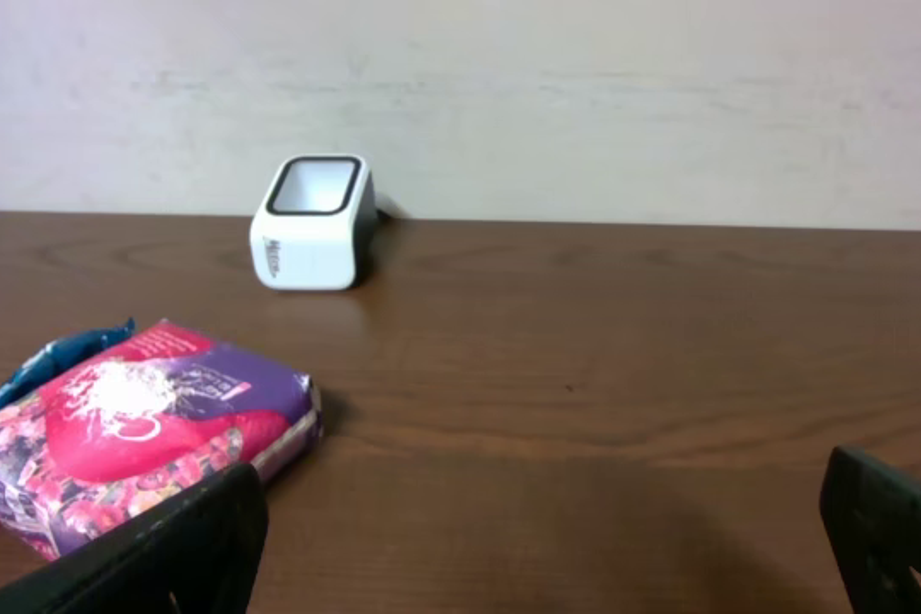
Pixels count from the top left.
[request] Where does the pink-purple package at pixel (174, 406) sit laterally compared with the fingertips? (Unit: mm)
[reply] 174 millimeters to the left or so.
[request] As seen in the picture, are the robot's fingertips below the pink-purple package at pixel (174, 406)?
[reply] Yes.
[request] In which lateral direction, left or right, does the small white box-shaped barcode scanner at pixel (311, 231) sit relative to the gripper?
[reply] Left, I think.
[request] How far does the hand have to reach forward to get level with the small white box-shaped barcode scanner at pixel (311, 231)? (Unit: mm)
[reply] Still 370 millimeters.
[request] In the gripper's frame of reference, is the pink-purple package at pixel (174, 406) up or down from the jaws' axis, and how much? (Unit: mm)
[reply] Go 84 millimeters down.
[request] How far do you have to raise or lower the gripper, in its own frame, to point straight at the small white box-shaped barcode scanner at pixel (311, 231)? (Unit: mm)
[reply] You'd move 64 millimeters down.
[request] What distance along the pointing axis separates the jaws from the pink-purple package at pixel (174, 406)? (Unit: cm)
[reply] Approximately 14.8 centimeters.
